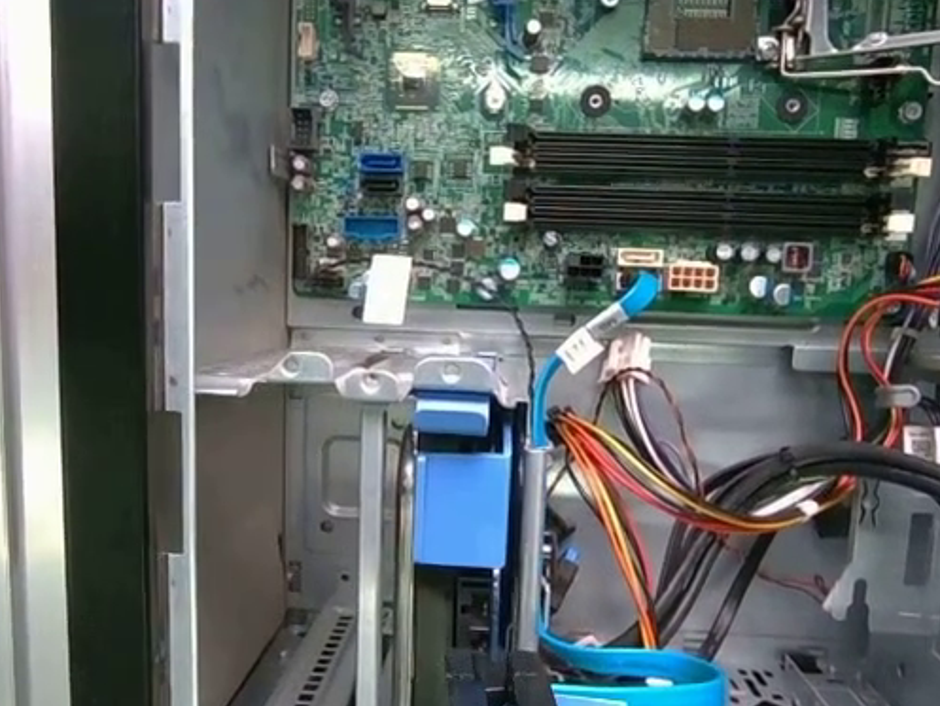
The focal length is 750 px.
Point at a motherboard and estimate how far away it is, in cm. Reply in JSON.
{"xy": [547, 114], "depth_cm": 29.0}
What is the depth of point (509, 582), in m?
0.177
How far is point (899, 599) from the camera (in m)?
0.260
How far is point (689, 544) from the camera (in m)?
0.265
